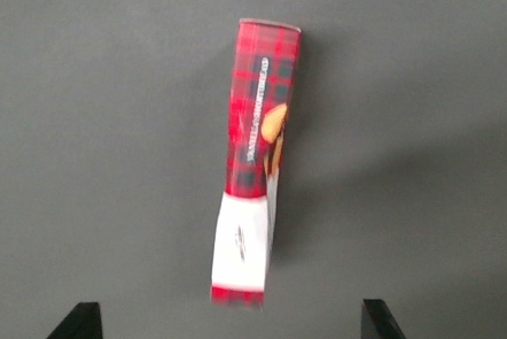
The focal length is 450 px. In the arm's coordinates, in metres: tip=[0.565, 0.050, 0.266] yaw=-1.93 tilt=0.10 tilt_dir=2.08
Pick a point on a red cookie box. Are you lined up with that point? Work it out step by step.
Red cookie box: at (256, 161)
Where the gripper would land: (256, 184)
Error right in the picture ~ 0.000 m
Error up in the picture ~ 0.016 m
Picture right, in the arm's axes = (cos(yaw), sin(yaw)) = (cos(-1.93), sin(-1.93)) = (-0.352, -0.936)
Picture up, in the arm's axes = (-sin(yaw), cos(yaw)) = (0.936, -0.352)
Move = error right * picture right + error up * picture up = 0.000 * (-0.352, -0.936) + 0.016 * (0.936, -0.352) = (0.015, -0.006) m
New position = tip + move = (0.565, 0.050) + (0.015, -0.006) = (0.580, 0.044) m
Length of the move = sqrt(0.015**2 + (-0.006)**2) = 0.016 m
Lined up (within 0.02 m)? 0.016 < 0.02, so yes
